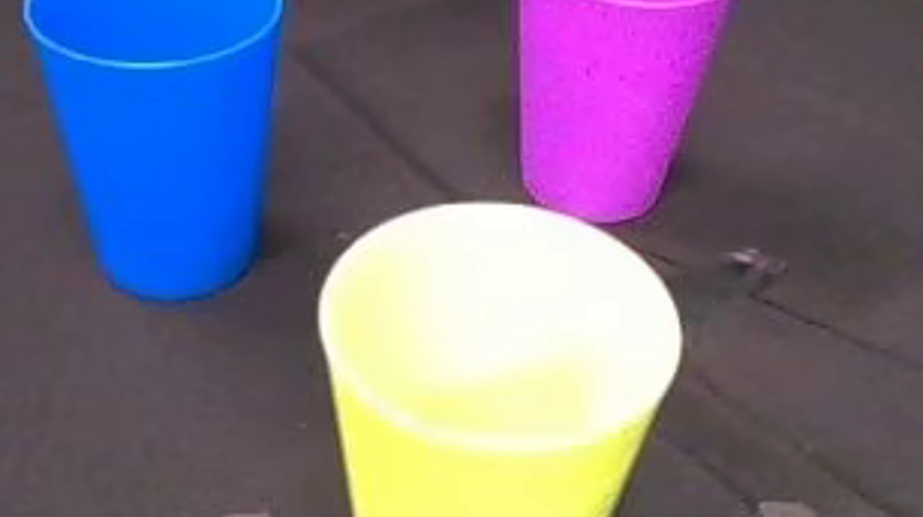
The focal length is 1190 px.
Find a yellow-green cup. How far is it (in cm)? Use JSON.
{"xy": [503, 344], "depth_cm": 24.1}
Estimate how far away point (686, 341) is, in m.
0.327
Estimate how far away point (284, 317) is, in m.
0.324
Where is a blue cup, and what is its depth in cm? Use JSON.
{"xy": [157, 37], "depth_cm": 33.1}
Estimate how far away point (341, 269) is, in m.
0.215
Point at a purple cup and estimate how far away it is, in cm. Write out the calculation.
Location: (629, 97)
Endpoints: (521, 64), (708, 64)
Span in the image = 708 − 521 = 187 px
Physical span ≈ 5.3 cm
Distance = focal length × physical span ÷ span in the image = 1190 × 5.3 ÷ 187 = 33.7 cm
